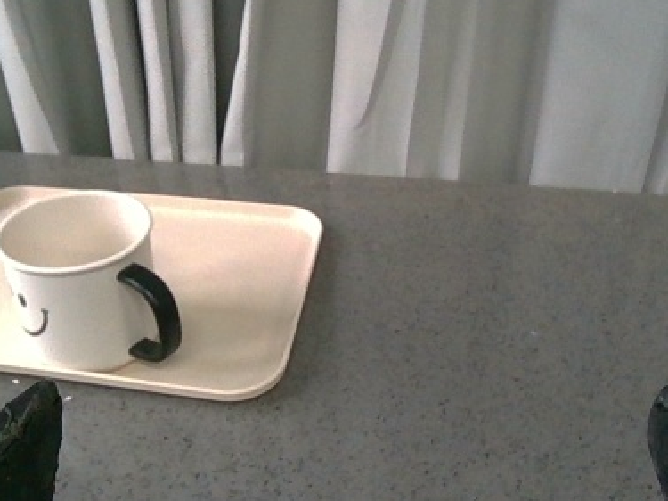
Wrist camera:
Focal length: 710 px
Q: What would the mug measure tip to tip?
A: About 12.0 cm
Q: How much is the width of the mug?
A: About 8.0 cm
Q: Please report the distance between the lens and the plate.
A: About 54.6 cm
Q: Where along the depth axis is the mug, counting from the camera?
A: About 40.2 cm
